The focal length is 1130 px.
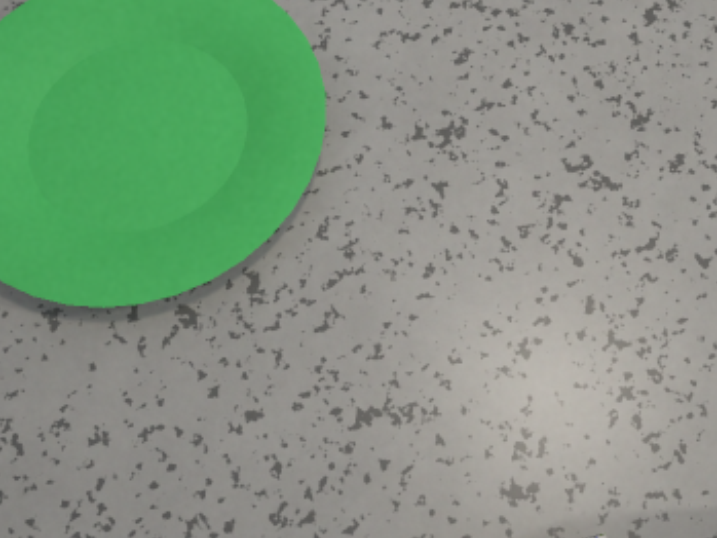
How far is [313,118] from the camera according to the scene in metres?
0.553

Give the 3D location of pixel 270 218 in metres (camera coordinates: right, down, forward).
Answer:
(-0.040, -0.024, 0.538)

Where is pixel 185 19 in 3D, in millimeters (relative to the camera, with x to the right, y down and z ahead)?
(-88, -128, 587)

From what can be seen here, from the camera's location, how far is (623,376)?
1.660 ft

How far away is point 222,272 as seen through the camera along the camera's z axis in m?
0.531

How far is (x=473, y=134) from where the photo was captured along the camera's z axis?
1.823 feet

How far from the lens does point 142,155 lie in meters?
0.568

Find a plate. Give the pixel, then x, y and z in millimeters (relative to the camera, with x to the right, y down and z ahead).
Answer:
[128, 134], at (-111, -67, 573)

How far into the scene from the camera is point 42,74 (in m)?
0.587

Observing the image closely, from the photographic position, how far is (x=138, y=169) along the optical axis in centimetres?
56.6

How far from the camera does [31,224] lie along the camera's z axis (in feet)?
1.826
